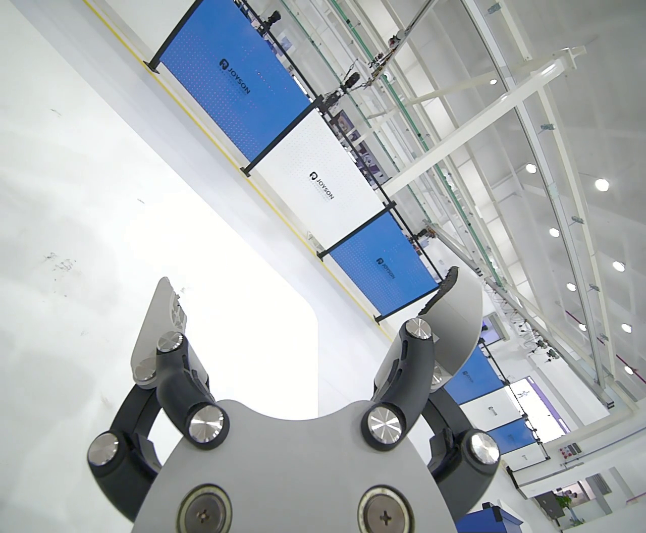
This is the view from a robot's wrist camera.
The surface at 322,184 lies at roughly 2702 mm from the camera.
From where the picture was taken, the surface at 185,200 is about 470 mm away.
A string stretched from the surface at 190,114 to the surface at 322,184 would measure 1484 mm.
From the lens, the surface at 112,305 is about 263 mm away.
